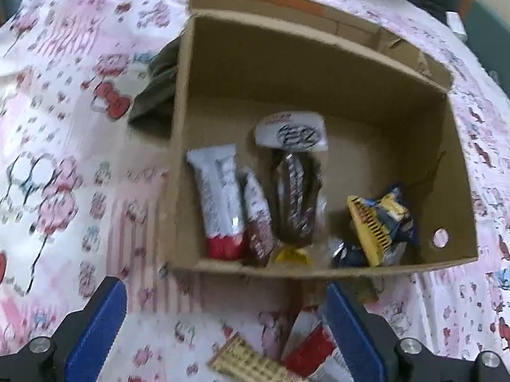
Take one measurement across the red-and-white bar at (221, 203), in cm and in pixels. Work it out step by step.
True size: about 3.4 cm
Edge pixels: (200, 206), (241, 201)
Size in the image = sqrt((241 - 200)^2 + (206 - 201)^2) = 41 px
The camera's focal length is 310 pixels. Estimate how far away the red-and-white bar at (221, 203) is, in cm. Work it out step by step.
Distance from the camera = focal length * true size / size in the image = 310 * 3.4 / 41 = 25.7 cm
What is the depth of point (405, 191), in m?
0.32
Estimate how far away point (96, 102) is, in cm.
30.8
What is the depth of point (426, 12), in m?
0.87
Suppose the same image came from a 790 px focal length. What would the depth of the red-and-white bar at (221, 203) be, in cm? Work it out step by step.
Distance from the camera = focal length * true size / size in the image = 790 * 3.4 / 41 = 65.5 cm
